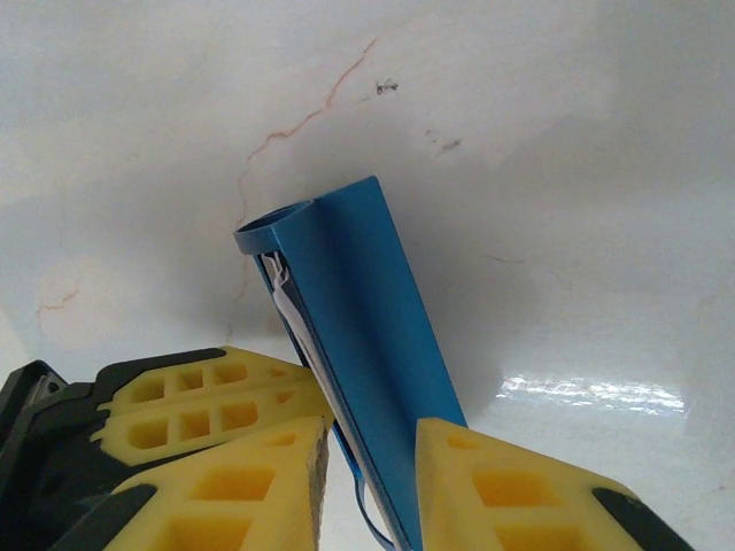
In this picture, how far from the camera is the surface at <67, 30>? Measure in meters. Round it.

Its depth is about 0.18 meters.

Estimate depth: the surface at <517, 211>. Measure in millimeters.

Roughly 119 millimeters from the viewpoint.

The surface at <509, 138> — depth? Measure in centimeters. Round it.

It's 11 centimeters away.

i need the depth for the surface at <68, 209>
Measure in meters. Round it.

I'd say 0.23 meters.

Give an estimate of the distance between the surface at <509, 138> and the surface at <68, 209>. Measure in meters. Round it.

0.22 meters

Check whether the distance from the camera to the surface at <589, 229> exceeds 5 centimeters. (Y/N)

Y

